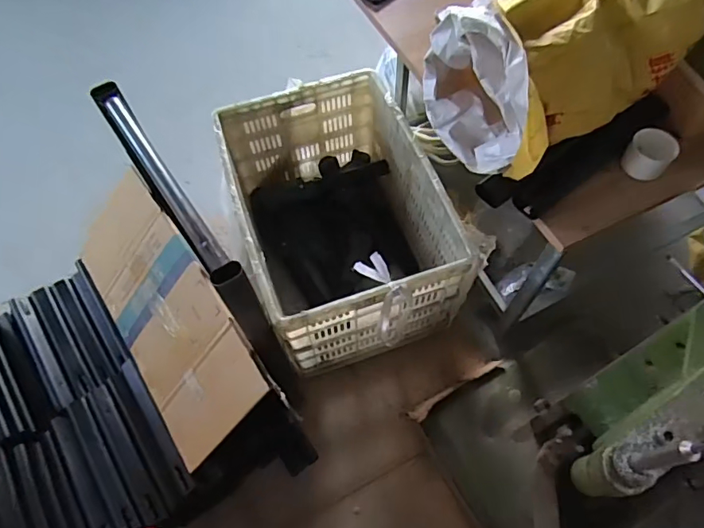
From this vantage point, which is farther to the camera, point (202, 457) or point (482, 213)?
point (482, 213)

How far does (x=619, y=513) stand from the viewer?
1099 mm

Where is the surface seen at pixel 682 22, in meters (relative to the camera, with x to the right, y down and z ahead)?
(0.440, -0.321, 0.657)

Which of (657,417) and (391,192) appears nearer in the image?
(657,417)

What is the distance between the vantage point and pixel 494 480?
1167mm

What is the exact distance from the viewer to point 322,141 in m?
1.572

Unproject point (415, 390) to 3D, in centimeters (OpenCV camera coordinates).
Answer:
(17.8, 35.2, 137.9)

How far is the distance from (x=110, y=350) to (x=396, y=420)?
0.737m

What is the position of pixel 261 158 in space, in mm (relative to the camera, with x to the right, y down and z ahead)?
(-283, -329, 1540)

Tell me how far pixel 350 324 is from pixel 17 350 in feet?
2.641

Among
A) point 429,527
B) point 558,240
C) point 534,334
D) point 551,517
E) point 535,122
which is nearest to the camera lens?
point 535,122

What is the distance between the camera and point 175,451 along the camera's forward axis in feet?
3.312

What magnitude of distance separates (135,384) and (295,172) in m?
0.848

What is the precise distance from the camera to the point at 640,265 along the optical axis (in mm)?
1132

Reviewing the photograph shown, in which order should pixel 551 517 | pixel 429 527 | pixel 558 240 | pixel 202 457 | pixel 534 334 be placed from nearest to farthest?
pixel 558 240 → pixel 202 457 → pixel 551 517 → pixel 429 527 → pixel 534 334

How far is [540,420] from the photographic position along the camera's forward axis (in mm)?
1146

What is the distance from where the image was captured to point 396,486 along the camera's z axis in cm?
124.5

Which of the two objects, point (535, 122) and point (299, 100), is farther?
point (299, 100)

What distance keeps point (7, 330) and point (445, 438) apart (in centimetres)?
112.0

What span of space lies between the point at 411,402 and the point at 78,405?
2.669ft

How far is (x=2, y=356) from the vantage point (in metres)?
1.182

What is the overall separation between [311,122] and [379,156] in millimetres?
264

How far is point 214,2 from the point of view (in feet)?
6.166
